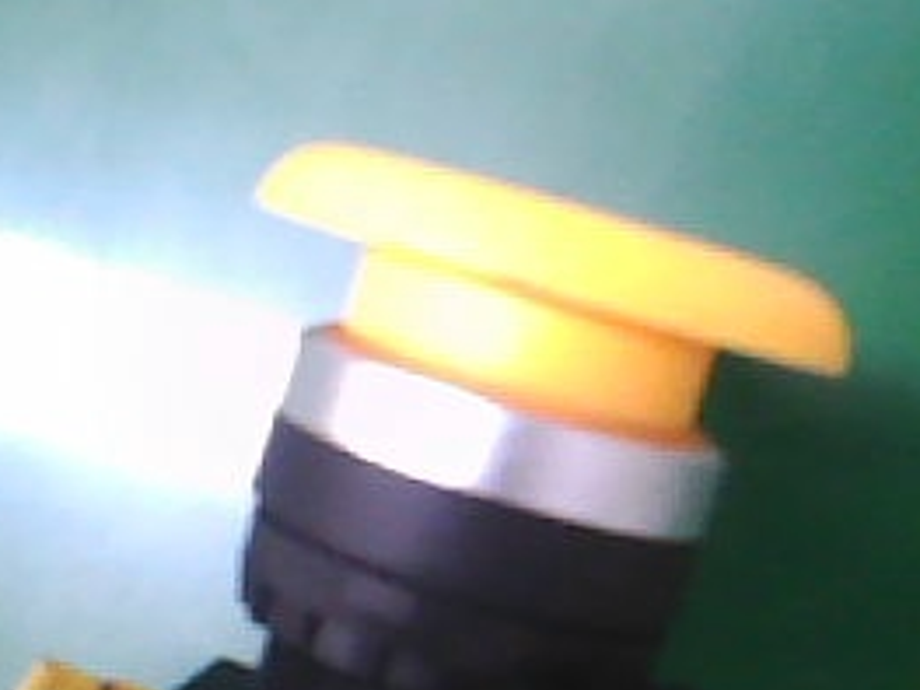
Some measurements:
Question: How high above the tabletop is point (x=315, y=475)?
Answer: It's 6.6 centimetres up.

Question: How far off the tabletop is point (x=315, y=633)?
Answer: It's 6.7 centimetres up.

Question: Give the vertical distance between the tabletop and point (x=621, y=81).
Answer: Its height is 0.0 centimetres.

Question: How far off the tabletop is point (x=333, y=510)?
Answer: It's 6.8 centimetres up.

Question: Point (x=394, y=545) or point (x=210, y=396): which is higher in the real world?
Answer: It's point (x=394, y=545).

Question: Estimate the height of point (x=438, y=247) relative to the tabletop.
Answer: It's 6.6 centimetres up.

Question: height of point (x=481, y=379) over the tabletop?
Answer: It's 6.6 centimetres up.

